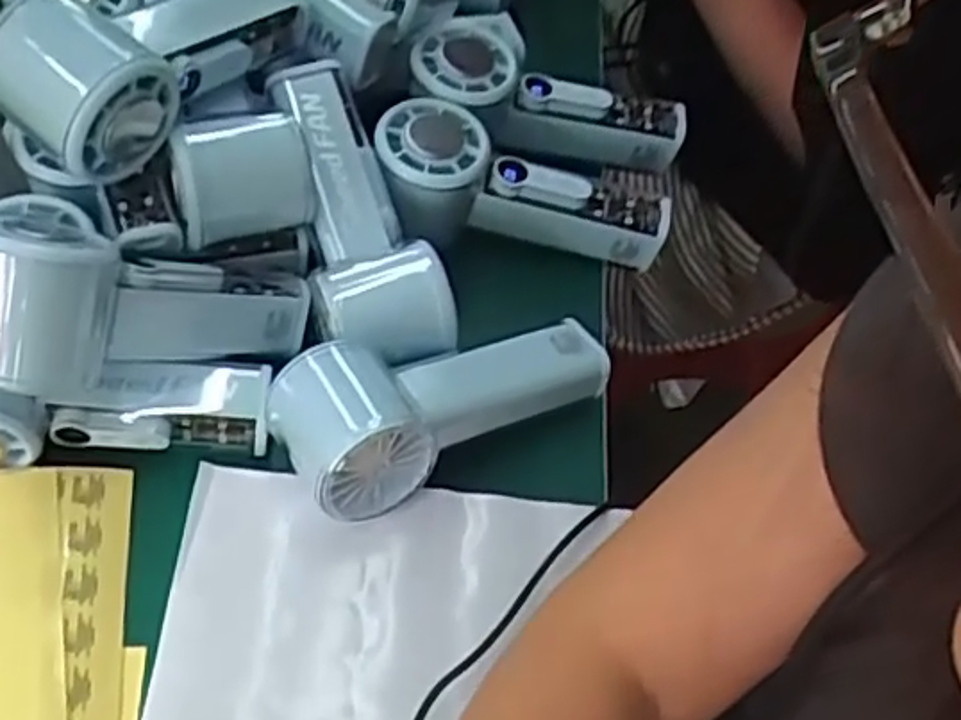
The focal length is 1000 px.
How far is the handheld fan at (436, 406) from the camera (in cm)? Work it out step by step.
Opposite edges: (295, 473), (576, 320)
Physical size ≈ 14.3 cm
Apparent size = √((576 - 295)² + (473 - 320)²) = 320 px
Depth = focal length × physical size / apparent size = 1000 × 14.3 / 320 = 44.7 cm
